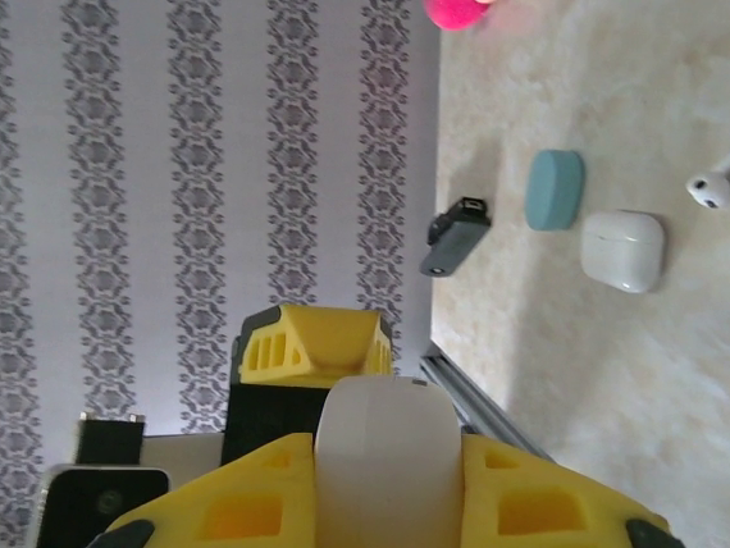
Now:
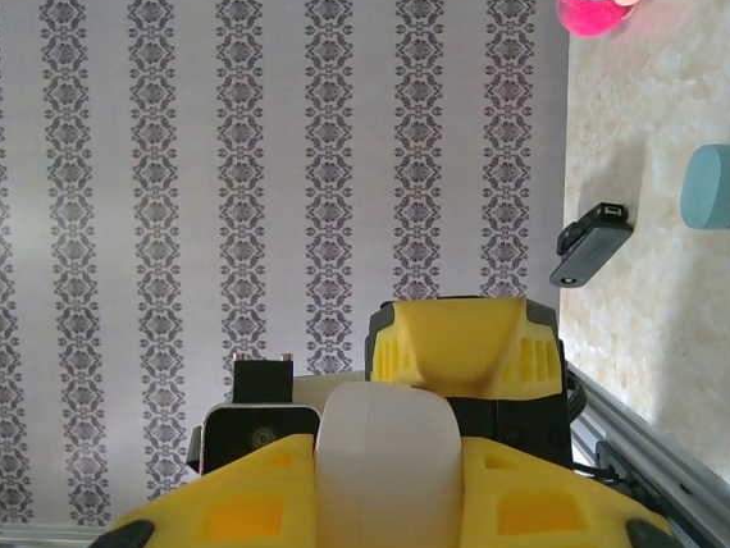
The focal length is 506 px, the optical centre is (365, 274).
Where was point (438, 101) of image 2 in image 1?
[313, 84]
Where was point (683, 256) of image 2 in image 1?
[530, 253]
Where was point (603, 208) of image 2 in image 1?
[465, 202]
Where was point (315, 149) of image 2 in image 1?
[181, 129]
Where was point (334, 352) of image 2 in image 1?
[208, 345]
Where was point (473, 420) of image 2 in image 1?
hidden
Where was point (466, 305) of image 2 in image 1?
moved
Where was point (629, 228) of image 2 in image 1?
[487, 223]
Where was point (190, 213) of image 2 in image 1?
[36, 196]
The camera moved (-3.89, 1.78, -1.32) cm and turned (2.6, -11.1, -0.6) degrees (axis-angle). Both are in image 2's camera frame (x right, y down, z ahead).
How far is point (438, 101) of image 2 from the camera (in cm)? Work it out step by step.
Same point in image 1: (313, 84)
Lens distortion: small
Without the rotation = (313, 84) rotated by (-2.6, 11.1, 0.6) degrees = (413, 110)
Disparity in x = 413 − 438 = -25 px
Pixels from centre = 413 − 365 = 48 px
Depth = (focal length × move right − pixels from centre × move ahead) ÷ disparity = (506 × (-3.89) − 48 × (-1.32)) ÷ (-25) = (-1968.34 − (-63.36)) ÷ (-25) = -1904.98 ÷ (-25) = 76.2 cm
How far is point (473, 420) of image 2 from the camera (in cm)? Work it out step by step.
Same point in image 1: hidden, so can't triangulate
Depth ≈ 17.0 cm
